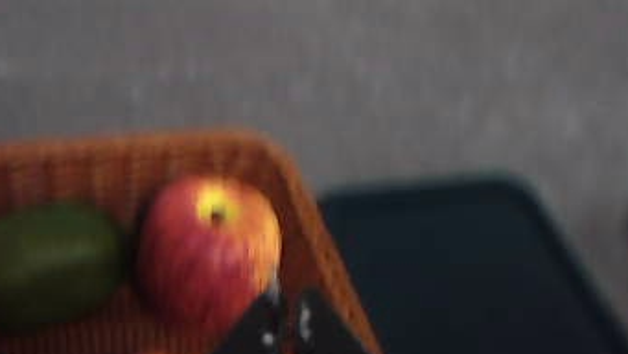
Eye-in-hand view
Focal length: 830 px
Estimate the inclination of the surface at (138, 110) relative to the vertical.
About 90 deg.
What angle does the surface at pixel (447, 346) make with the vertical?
About 90 deg.
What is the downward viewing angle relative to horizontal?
About 46 deg.
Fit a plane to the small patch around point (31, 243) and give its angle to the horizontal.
About 15 deg.
